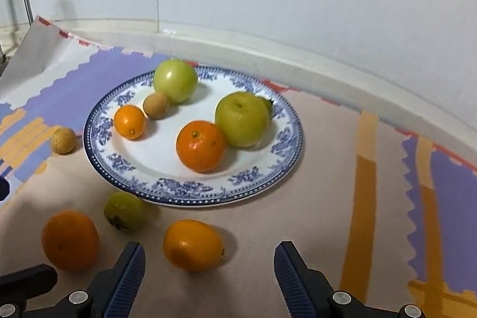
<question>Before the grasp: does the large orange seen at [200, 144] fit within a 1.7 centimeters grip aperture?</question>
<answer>no</answer>
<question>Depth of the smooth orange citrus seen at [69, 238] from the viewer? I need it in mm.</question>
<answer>140 millimeters</answer>
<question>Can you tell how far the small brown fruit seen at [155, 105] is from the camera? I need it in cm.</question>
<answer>25.4 centimeters</answer>
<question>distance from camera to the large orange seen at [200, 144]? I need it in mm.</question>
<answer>200 millimeters</answer>
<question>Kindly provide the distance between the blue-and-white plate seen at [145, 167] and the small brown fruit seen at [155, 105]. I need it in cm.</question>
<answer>7.2 centimeters</answer>
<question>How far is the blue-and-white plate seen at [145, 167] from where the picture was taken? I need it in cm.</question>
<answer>22.0 centimeters</answer>
